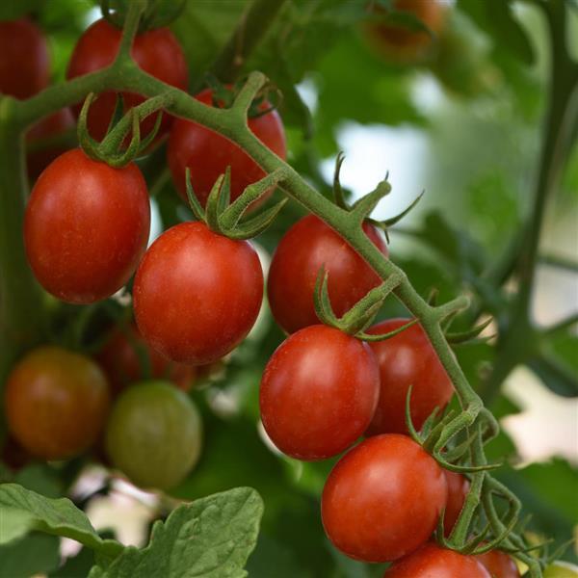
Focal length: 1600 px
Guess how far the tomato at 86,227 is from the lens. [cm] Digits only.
37.6
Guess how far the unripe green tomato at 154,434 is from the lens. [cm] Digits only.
48.9
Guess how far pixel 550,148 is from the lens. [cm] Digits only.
59.1
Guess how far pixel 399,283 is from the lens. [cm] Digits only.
36.5
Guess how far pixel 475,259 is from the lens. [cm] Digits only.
60.7
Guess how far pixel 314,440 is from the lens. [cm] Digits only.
37.2
